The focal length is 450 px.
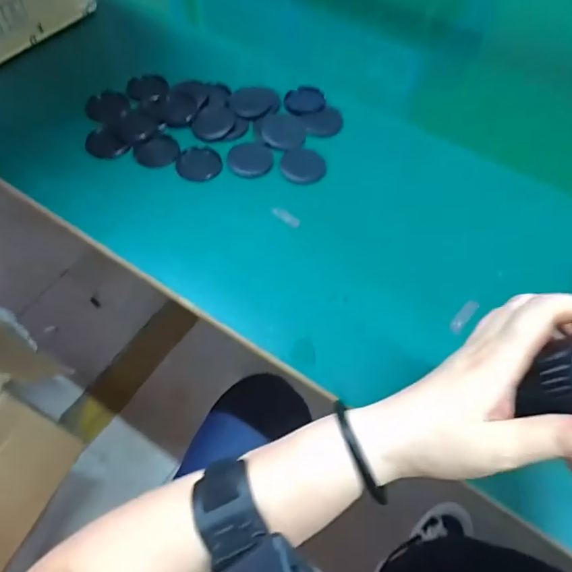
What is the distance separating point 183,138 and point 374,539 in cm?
83.1

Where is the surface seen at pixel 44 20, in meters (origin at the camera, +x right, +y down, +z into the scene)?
(-0.326, -0.358, 0.611)

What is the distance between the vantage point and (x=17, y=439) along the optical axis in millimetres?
741

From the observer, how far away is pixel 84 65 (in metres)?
0.588

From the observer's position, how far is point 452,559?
33.80 inches

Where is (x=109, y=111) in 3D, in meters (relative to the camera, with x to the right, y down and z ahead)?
(-0.212, -0.210, 0.545)

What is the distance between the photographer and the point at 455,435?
23.4 centimetres

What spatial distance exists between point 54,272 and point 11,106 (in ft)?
2.925

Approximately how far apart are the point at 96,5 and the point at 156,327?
741 mm

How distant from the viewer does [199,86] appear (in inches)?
22.58

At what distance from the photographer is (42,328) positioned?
3.912 feet

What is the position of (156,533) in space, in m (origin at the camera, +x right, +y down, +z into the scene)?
(-0.074, 0.142, 0.260)

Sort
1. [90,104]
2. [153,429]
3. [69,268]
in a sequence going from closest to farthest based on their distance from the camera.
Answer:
[90,104] < [153,429] < [69,268]

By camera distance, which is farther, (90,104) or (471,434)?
(90,104)

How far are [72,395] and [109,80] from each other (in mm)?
803

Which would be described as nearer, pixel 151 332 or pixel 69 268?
pixel 151 332

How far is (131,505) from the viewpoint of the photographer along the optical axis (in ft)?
0.909

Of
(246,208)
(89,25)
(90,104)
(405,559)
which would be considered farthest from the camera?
(405,559)

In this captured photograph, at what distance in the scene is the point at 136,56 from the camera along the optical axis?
1.980 ft

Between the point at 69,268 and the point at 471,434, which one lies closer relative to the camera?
the point at 471,434

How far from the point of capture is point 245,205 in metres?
0.493

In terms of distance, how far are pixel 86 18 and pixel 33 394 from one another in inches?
31.98

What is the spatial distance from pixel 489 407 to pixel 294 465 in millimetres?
110
